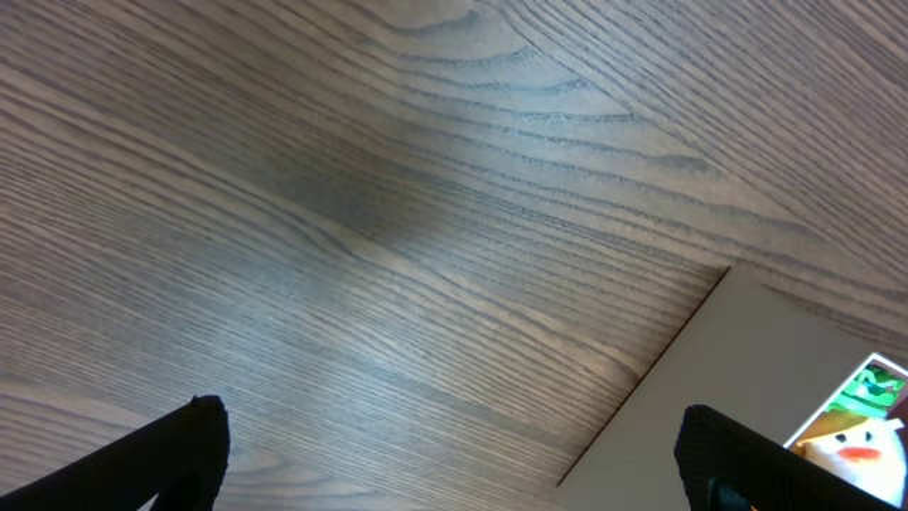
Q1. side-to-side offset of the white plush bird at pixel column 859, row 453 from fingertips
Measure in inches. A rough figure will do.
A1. 10 in right

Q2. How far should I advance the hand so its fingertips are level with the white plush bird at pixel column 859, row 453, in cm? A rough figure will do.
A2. Approx. 13 cm

